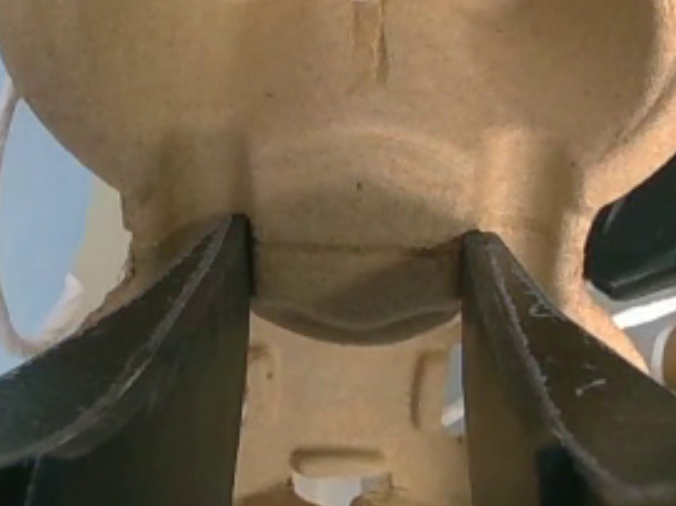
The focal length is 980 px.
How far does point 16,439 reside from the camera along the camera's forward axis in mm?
74

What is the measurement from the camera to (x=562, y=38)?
14.9cm

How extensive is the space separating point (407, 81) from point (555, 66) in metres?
0.023

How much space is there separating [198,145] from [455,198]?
3.9cm

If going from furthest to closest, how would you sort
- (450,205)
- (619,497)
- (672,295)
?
(672,295) > (450,205) > (619,497)

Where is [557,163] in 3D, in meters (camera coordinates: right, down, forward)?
(0.033, -0.014, 0.145)

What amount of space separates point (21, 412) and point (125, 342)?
0.063 ft

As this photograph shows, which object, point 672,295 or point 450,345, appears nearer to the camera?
point 450,345

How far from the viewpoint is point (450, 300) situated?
0.153 m

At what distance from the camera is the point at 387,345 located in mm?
170

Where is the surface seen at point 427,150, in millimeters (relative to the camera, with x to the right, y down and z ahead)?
(13, -15, 144)

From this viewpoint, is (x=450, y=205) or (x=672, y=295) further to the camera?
(x=672, y=295)

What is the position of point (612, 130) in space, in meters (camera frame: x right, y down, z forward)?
(0.040, -0.018, 0.140)

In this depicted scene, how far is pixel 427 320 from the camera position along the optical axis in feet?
0.513

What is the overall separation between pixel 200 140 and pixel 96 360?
0.058 meters

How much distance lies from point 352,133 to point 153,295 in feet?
0.147

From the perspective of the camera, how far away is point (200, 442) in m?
0.106

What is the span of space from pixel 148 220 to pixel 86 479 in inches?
3.22

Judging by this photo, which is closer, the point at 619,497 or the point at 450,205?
the point at 619,497

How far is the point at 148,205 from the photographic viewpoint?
14.7 centimetres

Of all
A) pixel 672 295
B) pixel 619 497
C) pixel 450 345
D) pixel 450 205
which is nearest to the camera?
pixel 619 497

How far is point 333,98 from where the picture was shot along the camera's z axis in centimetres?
14.8

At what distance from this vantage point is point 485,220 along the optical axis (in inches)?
5.87
